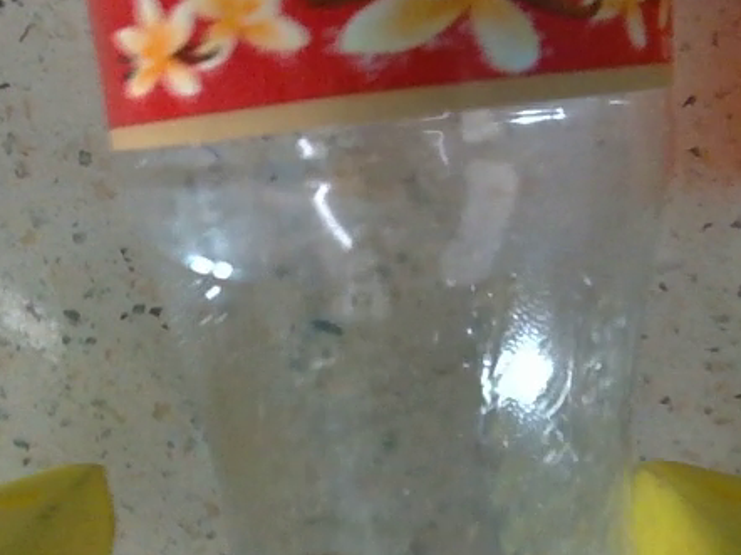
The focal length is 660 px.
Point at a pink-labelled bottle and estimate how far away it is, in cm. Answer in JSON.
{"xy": [419, 275], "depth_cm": 11.4}
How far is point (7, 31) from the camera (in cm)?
9.8
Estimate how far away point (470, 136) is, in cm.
11.0
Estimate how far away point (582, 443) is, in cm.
12.4
